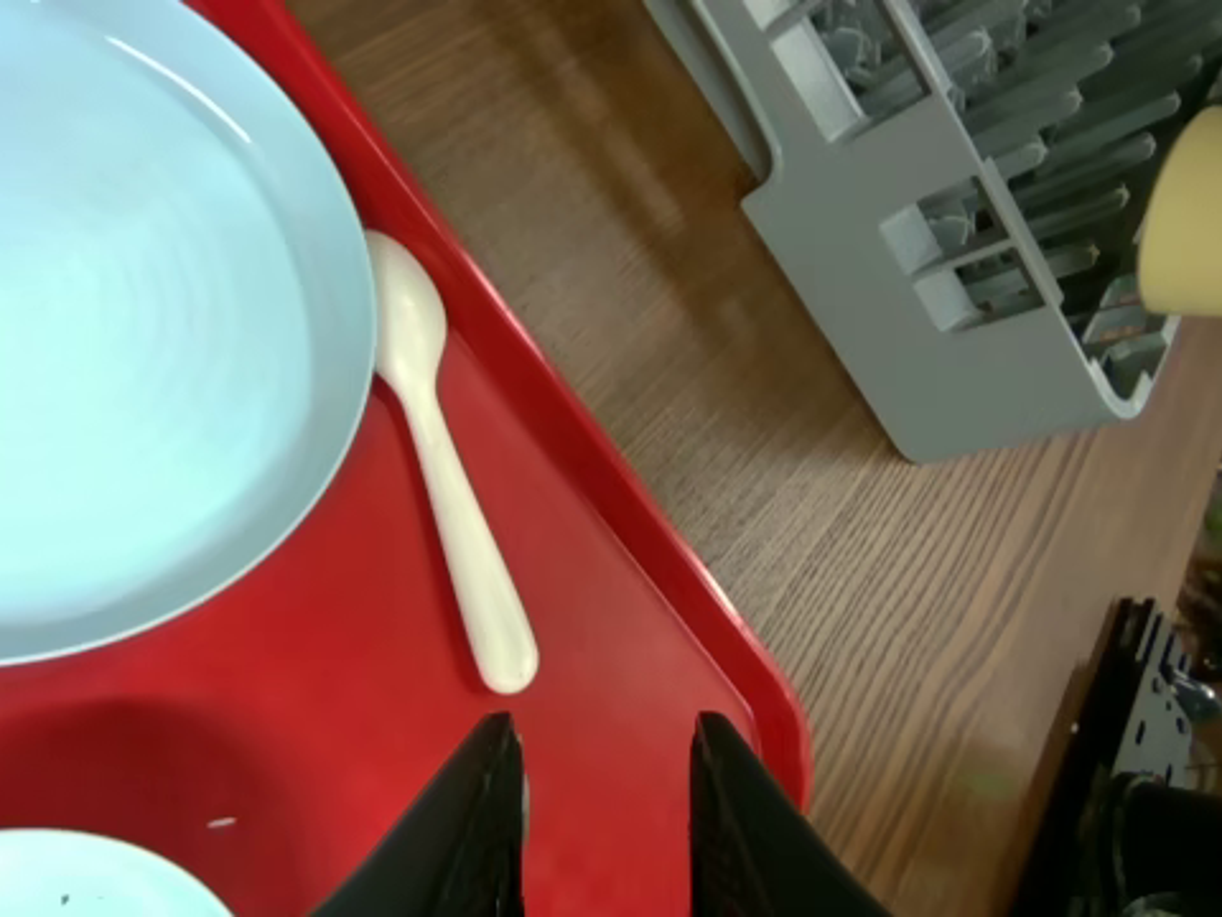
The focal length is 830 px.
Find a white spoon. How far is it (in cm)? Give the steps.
Location: (411, 304)
Edges: (381, 234), (508, 693)
Apparent span = sqrt((508 - 381)^2 + (693 - 234)^2) = 476 px
True span ≈ 15.3 cm
Distance from the camera = focal length * true span / apparent span = 830 * 15.3 / 476 = 26.7 cm
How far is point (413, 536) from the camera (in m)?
0.27
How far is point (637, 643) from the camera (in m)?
0.31
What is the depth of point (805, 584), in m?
0.36
